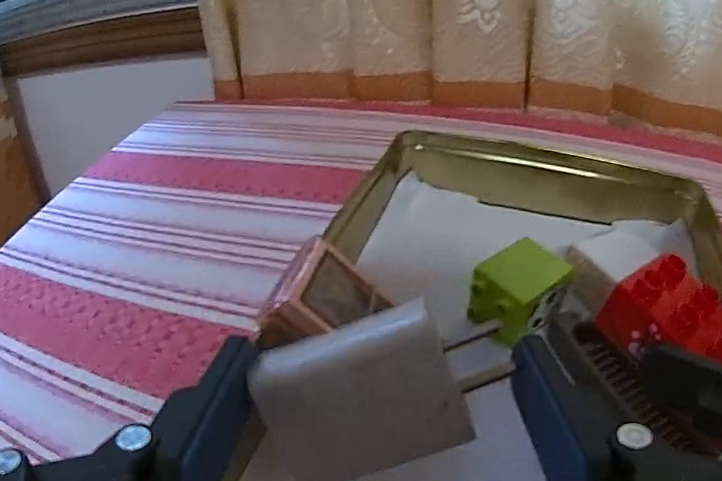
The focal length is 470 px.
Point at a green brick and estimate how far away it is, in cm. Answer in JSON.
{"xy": [520, 287], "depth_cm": 19.8}
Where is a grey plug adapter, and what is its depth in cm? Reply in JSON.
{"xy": [366, 398], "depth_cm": 10.1}
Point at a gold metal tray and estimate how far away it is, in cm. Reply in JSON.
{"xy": [543, 161], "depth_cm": 28.0}
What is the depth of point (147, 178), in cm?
35.6
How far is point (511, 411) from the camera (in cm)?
18.1
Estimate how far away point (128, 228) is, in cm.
29.9
